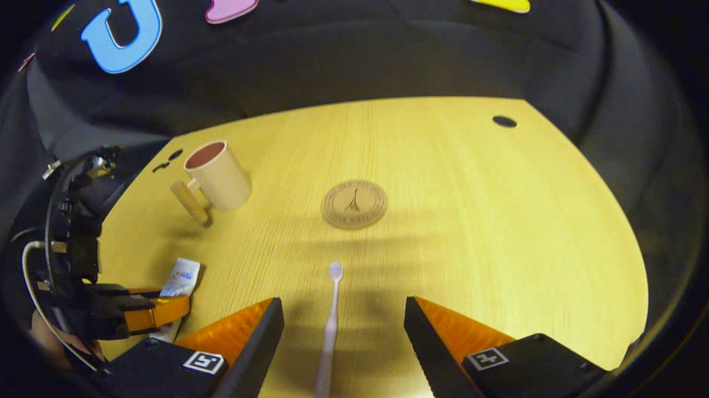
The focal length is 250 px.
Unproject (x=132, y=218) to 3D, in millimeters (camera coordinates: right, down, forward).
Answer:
(-478, 51, 363)

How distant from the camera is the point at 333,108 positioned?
0.55 m

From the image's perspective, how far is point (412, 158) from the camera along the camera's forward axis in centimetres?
38.2

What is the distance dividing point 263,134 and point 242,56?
218 mm

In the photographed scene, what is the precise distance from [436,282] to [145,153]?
0.90 metres

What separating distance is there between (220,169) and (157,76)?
428 millimetres

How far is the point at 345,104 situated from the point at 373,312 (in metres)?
0.51

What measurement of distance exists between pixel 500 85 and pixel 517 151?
9.17 inches

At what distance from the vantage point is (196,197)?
0.39 metres

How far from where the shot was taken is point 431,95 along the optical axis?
0.51 m

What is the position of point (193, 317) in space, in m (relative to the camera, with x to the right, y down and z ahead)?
(-0.197, 0.171, 0.220)

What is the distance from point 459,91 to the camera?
486 mm

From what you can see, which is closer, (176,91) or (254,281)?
(254,281)

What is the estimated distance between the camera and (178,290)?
0.23m

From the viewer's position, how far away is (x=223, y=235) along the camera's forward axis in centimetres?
31.4

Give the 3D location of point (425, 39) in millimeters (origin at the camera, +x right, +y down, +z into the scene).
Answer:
(152, -360, 374)

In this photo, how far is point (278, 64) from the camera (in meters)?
0.43

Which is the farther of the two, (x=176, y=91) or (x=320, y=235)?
(x=176, y=91)

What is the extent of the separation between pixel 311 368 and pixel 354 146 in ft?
1.27

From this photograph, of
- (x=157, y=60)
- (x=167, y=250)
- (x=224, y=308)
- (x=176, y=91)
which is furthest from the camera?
(x=176, y=91)

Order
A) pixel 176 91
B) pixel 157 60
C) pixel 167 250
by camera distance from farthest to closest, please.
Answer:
1. pixel 176 91
2. pixel 157 60
3. pixel 167 250

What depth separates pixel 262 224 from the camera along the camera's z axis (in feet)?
1.06

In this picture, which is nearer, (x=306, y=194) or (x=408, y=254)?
(x=408, y=254)
